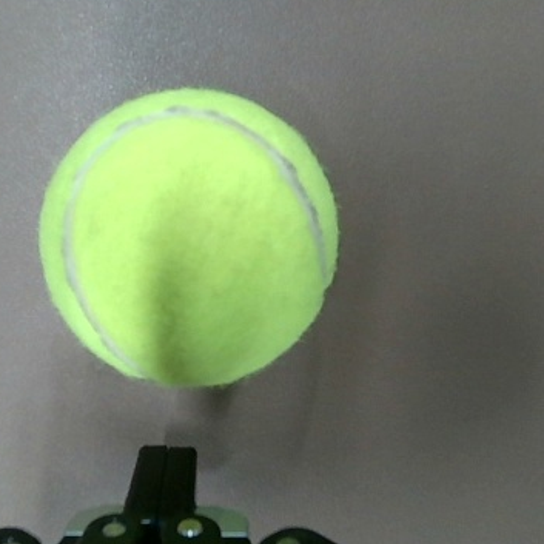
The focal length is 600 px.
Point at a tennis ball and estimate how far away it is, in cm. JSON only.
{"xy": [190, 233], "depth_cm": 11.4}
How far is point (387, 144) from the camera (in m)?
0.16
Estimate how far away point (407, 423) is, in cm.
16.9
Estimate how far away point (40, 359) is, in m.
0.17
